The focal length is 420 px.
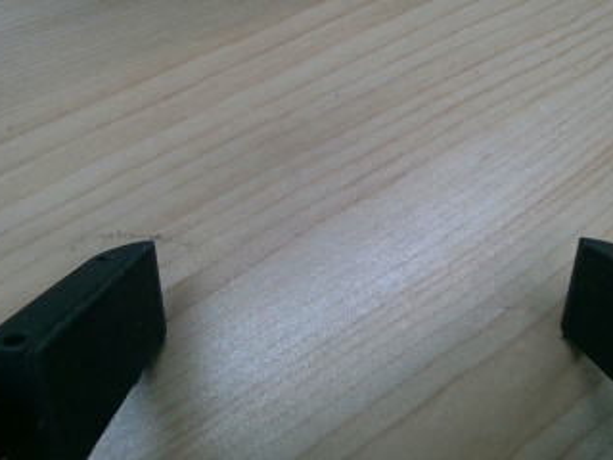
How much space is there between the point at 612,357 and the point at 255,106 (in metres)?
0.097

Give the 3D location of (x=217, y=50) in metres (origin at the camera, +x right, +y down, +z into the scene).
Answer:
(-0.027, -0.054, 0.124)

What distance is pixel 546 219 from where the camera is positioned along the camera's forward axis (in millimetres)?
97

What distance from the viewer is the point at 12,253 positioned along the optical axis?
0.316ft

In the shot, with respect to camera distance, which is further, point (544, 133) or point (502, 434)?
point (544, 133)

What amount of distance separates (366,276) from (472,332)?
0.97 inches

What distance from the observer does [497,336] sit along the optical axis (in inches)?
3.36

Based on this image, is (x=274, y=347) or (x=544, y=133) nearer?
(x=274, y=347)

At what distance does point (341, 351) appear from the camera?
85 mm

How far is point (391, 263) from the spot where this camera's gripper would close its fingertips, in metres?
0.020

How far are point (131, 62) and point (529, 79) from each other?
116 mm

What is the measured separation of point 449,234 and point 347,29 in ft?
0.240

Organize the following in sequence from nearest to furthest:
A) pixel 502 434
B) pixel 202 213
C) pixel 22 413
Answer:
pixel 22 413 < pixel 502 434 < pixel 202 213

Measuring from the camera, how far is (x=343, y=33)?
0.415 feet

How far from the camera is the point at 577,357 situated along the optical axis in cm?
8.3

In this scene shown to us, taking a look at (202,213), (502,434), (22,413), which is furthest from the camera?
(202,213)

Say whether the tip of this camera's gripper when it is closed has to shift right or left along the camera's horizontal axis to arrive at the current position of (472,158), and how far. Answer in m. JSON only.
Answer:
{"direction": "right", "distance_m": 0.029}

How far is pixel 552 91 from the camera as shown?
114 mm

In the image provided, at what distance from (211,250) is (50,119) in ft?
0.203

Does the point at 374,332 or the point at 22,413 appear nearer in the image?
the point at 22,413

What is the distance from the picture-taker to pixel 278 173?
0.342 feet

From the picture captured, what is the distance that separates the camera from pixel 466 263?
9.3 centimetres

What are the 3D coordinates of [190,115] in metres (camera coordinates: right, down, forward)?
(-0.031, -0.031, 0.113)

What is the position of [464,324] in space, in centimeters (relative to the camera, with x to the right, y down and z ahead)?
(3.3, 2.0, 8.7)

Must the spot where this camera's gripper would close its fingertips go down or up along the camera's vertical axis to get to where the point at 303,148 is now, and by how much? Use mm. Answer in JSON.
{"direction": "up", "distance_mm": 28}

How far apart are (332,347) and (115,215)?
0.196 feet

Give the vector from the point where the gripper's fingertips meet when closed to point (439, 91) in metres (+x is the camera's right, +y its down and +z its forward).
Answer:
(0.024, -0.046, 0.003)
